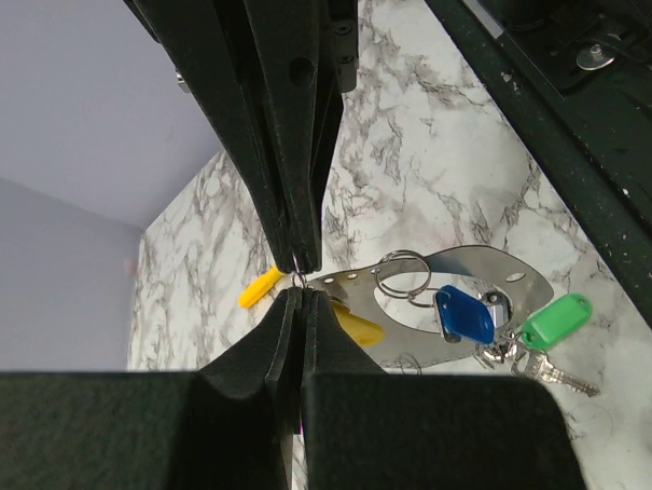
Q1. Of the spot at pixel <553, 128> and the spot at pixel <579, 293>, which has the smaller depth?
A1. the spot at pixel <579, 293>

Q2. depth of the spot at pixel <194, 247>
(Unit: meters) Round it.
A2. 0.70 m

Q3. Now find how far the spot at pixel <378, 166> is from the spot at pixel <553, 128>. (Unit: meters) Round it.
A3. 0.17 m

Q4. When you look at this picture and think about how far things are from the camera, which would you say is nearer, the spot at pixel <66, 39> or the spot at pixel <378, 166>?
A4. the spot at pixel <378, 166>

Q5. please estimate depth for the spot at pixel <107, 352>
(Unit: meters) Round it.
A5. 0.74 m

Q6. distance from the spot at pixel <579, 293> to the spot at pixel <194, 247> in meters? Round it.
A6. 0.58 m

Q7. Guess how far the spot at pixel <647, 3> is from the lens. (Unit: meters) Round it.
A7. 0.31 m

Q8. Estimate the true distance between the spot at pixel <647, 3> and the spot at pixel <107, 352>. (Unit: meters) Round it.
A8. 0.84 m

